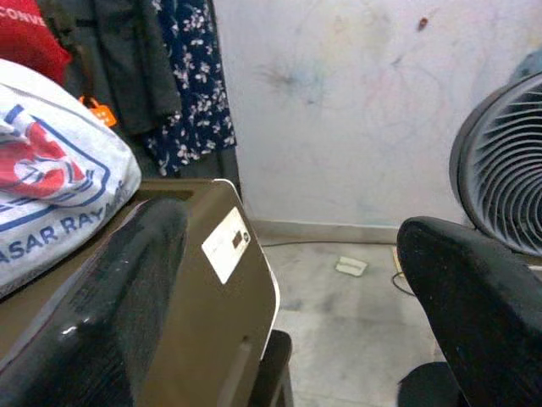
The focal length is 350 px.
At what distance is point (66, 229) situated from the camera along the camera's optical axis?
0.32 m

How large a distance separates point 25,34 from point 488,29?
1.23 meters

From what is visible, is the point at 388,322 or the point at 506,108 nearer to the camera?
the point at 506,108

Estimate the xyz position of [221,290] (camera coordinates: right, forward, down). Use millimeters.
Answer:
(-52, 355, 90)

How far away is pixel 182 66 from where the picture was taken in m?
1.00

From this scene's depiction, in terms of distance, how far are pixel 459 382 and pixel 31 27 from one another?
0.51 metres

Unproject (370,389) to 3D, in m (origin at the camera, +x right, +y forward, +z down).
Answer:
(0.254, 0.884, 0.480)

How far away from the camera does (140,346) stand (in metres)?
0.07

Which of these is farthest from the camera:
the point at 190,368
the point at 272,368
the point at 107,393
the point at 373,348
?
the point at 373,348

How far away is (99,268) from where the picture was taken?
0.204 ft

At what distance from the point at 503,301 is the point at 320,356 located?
101.8 centimetres

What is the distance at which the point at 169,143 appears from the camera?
96.3 centimetres

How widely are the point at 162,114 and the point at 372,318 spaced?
86.3cm

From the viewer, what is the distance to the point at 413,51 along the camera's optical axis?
3.790 feet

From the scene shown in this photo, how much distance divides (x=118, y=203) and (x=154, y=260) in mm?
358

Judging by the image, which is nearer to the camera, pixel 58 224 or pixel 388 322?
pixel 58 224

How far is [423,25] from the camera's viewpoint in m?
1.12

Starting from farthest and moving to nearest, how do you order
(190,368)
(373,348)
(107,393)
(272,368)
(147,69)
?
1. (373,348)
2. (147,69)
3. (272,368)
4. (190,368)
5. (107,393)

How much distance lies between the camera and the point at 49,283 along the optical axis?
0.967ft

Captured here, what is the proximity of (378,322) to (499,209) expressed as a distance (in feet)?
2.25

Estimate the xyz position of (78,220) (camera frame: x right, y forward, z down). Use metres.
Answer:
(-0.185, 0.327, 0.017)

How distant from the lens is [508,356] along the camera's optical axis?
0.06 meters
